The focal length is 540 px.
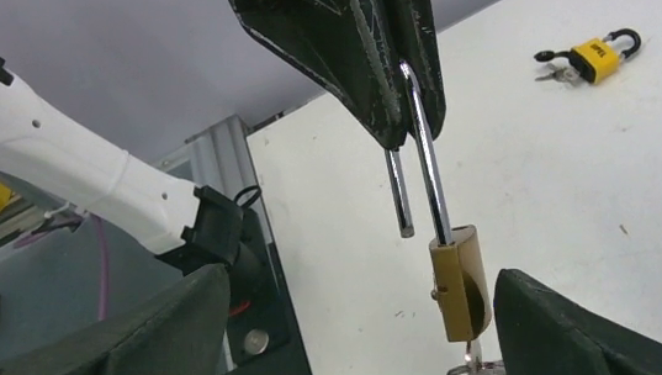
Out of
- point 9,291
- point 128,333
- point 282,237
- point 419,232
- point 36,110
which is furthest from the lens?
point 9,291

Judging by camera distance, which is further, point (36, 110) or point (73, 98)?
point (73, 98)

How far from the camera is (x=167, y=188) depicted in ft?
1.711

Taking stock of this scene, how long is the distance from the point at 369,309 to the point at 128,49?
454 mm

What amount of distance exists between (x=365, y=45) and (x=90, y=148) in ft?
1.303

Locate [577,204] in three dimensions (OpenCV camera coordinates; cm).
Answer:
(25.6, 1.7, 53.7)

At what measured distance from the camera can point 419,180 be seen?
0.634m

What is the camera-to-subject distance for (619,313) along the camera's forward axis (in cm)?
46.2

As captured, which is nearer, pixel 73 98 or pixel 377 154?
pixel 377 154

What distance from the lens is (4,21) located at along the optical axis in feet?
2.127

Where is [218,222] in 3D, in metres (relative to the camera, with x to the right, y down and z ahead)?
(-0.112, 0.036, 0.552)

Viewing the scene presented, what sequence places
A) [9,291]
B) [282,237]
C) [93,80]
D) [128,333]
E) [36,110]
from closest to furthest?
[128,333] → [36,110] → [282,237] → [93,80] → [9,291]

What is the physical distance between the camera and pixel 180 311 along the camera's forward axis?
0.113 meters

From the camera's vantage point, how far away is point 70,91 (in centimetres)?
73.7

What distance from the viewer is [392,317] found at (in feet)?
1.804

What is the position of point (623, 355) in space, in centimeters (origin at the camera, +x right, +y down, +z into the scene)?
(4.6, 2.7, 8.0)

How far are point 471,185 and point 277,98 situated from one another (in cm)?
36.0

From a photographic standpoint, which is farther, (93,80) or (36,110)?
(93,80)

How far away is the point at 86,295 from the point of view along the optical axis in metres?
0.743

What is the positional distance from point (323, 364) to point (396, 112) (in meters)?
0.462

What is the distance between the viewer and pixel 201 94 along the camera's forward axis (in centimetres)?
79.4

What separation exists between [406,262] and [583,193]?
7.91 inches

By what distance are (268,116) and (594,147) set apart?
1.596 ft
